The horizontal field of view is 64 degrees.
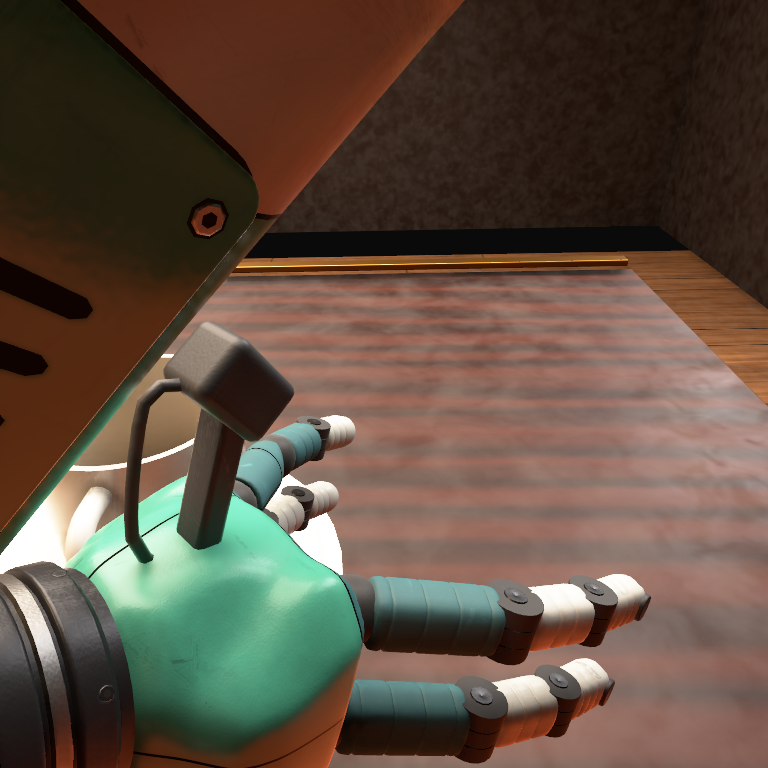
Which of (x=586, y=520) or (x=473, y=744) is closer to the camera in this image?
(x=473, y=744)

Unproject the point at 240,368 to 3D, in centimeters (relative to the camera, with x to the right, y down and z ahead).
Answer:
(-3.2, -0.4, 14.0)

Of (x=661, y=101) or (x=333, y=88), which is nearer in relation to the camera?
(x=333, y=88)

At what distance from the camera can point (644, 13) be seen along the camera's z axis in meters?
2.94

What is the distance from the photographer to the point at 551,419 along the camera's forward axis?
1.579 ft

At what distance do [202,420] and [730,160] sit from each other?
317.9 centimetres

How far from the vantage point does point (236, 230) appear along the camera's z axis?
0.210ft

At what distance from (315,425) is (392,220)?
10.770 ft

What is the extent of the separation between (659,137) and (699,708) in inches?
138.45

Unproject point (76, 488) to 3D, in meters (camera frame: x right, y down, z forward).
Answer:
(-0.140, 0.048, 0.282)

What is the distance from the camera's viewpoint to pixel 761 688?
0.947 ft

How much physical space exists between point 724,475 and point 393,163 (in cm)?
311.5

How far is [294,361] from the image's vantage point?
568 millimetres

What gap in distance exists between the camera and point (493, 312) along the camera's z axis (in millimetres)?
654

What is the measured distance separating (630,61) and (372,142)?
52.16 inches

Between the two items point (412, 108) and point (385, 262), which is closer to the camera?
point (385, 262)

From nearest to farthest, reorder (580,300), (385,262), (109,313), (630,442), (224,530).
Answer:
(109,313), (224,530), (630,442), (580,300), (385,262)

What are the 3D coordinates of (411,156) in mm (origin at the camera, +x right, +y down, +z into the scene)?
(145, -1198, 3259)

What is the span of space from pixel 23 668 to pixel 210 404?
0.06 meters

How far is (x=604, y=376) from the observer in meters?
0.54

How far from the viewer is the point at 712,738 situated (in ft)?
0.88

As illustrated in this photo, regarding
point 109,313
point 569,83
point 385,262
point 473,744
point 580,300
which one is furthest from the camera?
point 569,83

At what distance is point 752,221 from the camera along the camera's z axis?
8.452 ft
